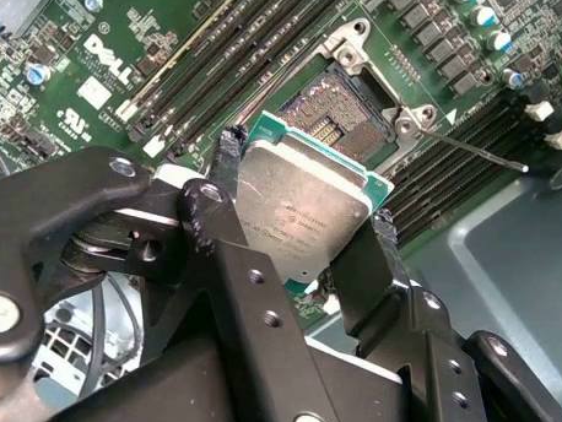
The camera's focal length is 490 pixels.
What is the depth value of the spot at (363, 237)? -> 14.5 cm
Estimate the distance between the camera and the spot at (511, 134). -> 25.7 cm
how far away is the spot at (22, 315) from the camera in this shot -> 6.2 cm
